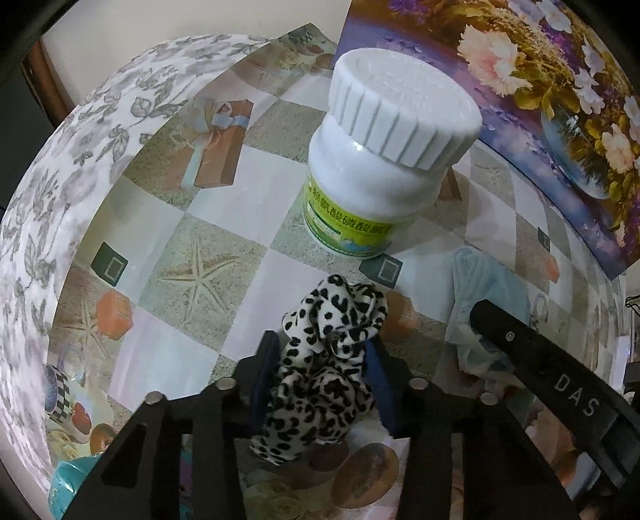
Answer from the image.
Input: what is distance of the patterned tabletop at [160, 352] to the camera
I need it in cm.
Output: Around 11.4 cm.
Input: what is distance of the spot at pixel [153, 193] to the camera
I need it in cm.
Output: Around 13.0 cm.
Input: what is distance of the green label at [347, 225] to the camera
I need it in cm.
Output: Around 10.0 cm.
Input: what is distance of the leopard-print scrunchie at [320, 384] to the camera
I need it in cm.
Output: Around 9.6 cm.
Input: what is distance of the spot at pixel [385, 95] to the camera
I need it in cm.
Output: Around 4.8 cm.
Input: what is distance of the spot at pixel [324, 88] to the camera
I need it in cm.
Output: Around 18.7 cm.
